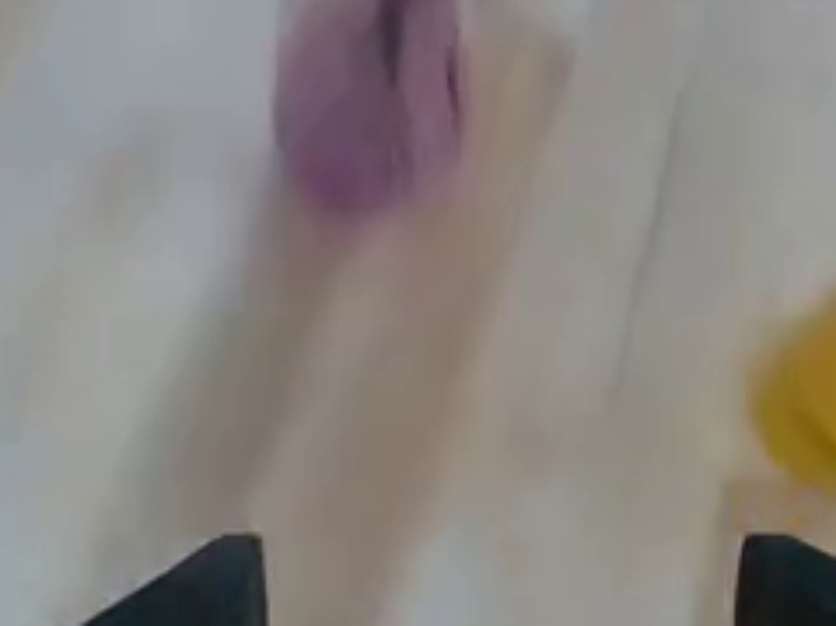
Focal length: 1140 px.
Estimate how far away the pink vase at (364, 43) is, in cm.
33.2
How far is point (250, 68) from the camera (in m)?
0.39
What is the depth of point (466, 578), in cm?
33.6
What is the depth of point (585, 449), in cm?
36.1
